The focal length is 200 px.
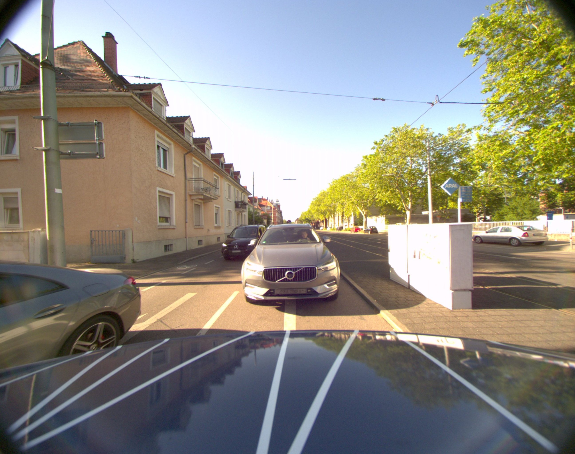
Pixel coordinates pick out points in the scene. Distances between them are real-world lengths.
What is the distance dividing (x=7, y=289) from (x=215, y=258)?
10.4 m

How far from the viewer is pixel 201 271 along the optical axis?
8.25m

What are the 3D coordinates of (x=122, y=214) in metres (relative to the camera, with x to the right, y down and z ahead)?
(-7.62, -0.66, 9.25)

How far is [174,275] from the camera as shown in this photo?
7.65 metres

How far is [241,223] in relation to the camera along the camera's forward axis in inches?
1167

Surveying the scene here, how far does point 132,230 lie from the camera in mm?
9350

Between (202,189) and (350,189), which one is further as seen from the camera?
(350,189)

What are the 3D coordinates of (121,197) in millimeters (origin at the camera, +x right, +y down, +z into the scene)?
(-7632, -1454, 9222)

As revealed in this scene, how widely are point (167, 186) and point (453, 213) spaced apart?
160ft

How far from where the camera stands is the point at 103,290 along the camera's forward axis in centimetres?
260

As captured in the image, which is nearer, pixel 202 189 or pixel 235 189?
pixel 202 189

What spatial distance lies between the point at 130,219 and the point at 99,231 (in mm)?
1504

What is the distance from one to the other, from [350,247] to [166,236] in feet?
39.2

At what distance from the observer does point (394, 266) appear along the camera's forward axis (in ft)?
16.2

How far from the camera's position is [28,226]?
924cm

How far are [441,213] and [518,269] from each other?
42.1 meters

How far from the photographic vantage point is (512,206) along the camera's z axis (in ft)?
71.7

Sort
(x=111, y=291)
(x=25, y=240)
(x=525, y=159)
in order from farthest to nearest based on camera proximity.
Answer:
(x=525, y=159)
(x=25, y=240)
(x=111, y=291)

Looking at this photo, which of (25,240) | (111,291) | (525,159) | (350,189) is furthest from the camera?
(350,189)

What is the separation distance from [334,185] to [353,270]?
5230cm

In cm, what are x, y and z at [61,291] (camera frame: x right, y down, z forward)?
(-233, 64, 206)

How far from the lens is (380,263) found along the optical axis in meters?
8.12

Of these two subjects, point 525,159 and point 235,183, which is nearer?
point 525,159
